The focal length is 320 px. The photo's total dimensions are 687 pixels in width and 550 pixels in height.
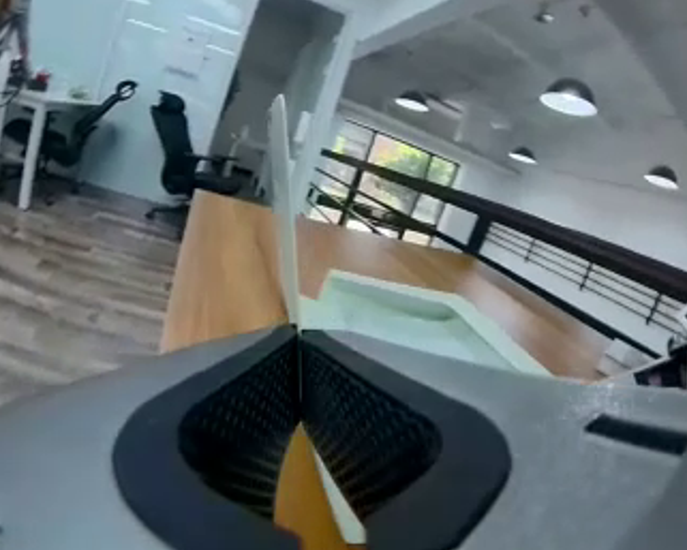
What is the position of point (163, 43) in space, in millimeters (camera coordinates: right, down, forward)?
(-1522, -1885, 1971)

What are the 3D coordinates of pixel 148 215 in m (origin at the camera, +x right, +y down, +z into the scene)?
(-1.546, -0.408, 2.267)

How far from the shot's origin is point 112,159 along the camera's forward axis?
2281mm

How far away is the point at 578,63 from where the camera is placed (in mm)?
3433

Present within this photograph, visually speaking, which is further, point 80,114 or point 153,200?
point 153,200

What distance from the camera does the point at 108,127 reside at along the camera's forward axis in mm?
2130

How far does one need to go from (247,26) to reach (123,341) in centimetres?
265.9

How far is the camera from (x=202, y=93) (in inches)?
91.23

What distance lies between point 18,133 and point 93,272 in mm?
1300

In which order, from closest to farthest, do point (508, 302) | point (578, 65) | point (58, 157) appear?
1. point (508, 302)
2. point (58, 157)
3. point (578, 65)

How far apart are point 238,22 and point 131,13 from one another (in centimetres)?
96.8

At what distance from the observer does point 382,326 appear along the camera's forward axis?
18.24 inches

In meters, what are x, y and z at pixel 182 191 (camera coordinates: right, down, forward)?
(-1.210, -0.584, 2.185)

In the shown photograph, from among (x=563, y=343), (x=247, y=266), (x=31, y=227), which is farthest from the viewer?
(x=31, y=227)

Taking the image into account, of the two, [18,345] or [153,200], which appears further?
[153,200]

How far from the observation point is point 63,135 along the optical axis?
1.696m

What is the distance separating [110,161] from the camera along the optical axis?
7.489ft

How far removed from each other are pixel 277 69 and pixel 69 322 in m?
5.183

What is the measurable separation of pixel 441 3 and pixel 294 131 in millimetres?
2143

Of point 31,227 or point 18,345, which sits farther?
point 31,227

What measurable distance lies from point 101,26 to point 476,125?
5772 millimetres

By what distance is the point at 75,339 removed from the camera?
3.397ft

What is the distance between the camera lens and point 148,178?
250.4 centimetres
